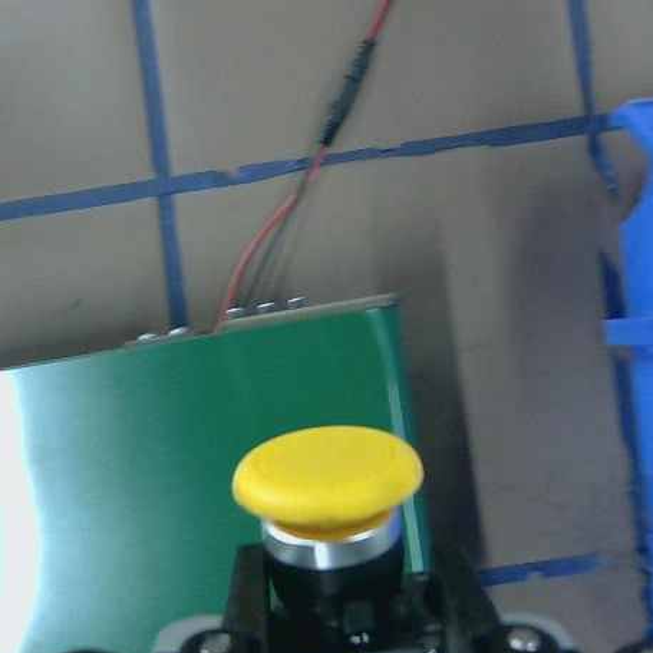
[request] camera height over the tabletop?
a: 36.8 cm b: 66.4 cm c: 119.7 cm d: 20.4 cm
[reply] a
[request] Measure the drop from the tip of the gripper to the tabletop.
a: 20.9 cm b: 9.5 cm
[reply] a
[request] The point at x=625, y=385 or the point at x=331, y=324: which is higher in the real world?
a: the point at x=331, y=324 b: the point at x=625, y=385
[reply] a
